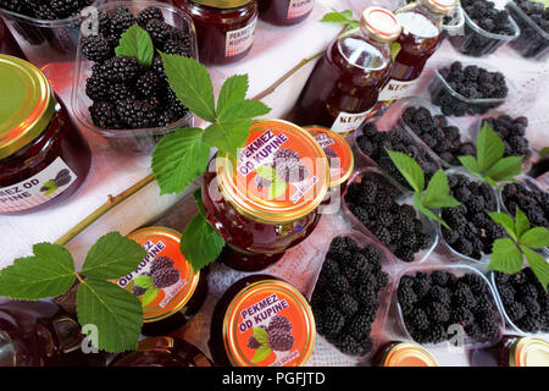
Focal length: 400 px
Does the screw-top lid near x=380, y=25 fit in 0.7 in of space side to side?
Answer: No
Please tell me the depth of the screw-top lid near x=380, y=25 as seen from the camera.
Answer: About 14.8 in
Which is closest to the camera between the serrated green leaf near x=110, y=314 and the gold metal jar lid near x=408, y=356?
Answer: The serrated green leaf
